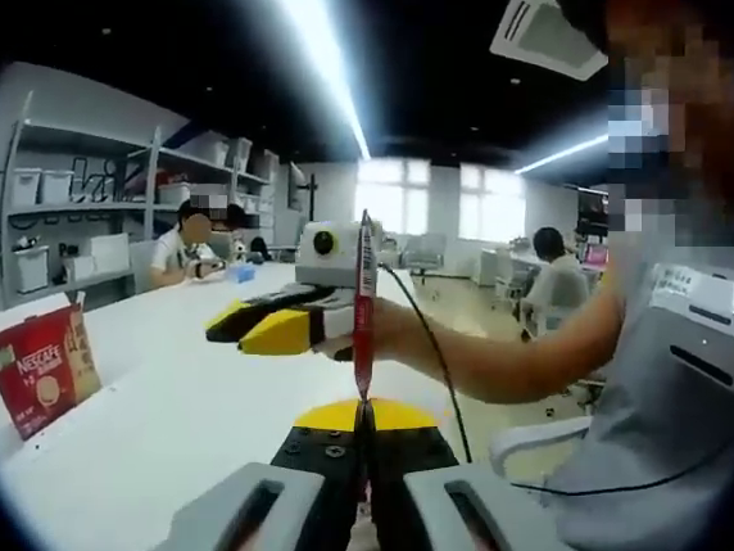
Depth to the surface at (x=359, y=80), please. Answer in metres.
2.49
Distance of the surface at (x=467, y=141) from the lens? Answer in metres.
4.12
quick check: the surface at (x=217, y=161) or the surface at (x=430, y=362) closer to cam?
surface at (x=430, y=362)
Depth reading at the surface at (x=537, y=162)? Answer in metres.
4.06
